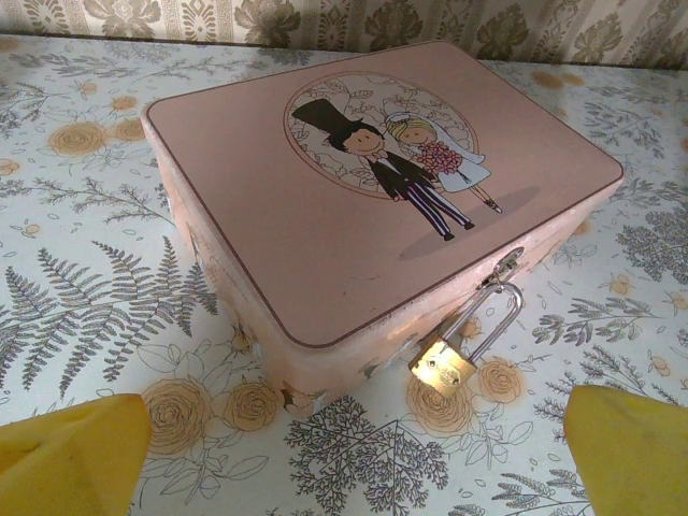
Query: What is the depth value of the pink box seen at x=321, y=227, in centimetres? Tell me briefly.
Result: It's roughly 19.5cm from the lens.
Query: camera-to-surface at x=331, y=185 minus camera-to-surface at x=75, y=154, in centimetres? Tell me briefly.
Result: Depth difference is -10.3cm.
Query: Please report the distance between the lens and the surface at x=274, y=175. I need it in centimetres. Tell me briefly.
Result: 21.1cm from the camera.
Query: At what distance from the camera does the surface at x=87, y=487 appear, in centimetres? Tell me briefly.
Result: Looks like 7.5cm.
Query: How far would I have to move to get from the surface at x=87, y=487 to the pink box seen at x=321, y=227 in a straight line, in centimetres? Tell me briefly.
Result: They're about 13.7cm apart.
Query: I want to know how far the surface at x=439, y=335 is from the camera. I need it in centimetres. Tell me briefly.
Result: It's roughly 23.4cm from the lens.
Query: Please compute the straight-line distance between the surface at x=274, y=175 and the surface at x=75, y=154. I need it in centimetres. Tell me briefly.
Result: approx 20.3cm
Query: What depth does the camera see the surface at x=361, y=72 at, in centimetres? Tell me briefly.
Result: The camera is 28.2cm from the surface at x=361, y=72.
